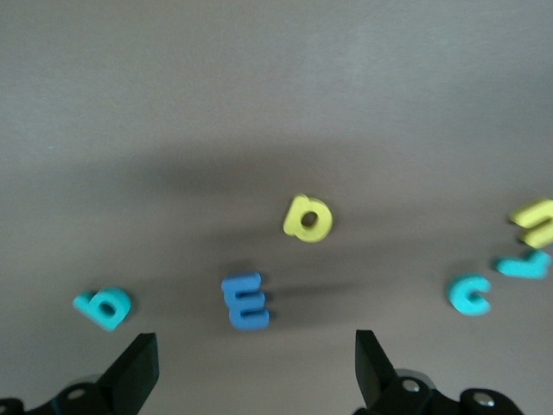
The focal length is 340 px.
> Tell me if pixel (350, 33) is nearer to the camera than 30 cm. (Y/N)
Y.
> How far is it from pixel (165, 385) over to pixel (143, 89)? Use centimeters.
20.3
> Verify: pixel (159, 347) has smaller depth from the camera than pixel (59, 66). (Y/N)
N.
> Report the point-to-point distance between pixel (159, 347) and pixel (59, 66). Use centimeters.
18.5
